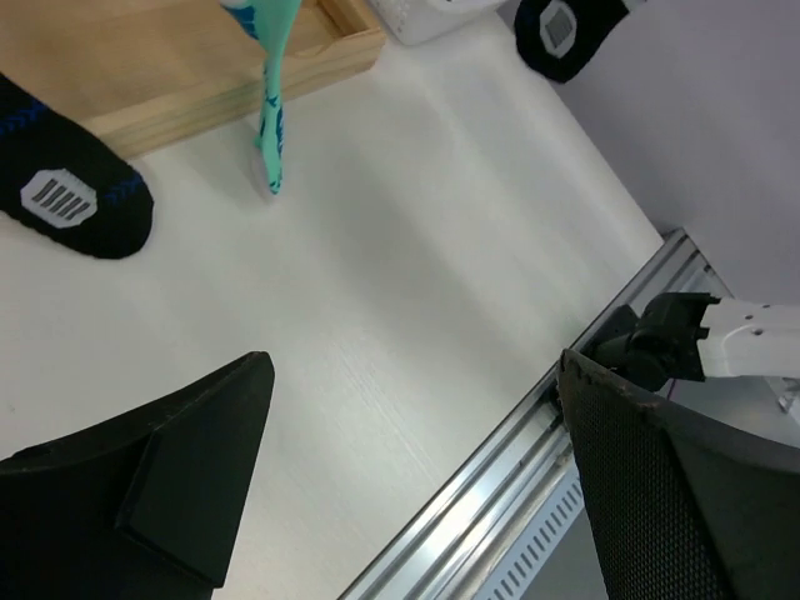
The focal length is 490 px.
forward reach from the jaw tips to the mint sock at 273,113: 29 centimetres
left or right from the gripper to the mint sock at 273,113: left
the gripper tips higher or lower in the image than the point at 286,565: higher
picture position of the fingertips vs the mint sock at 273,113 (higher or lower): lower
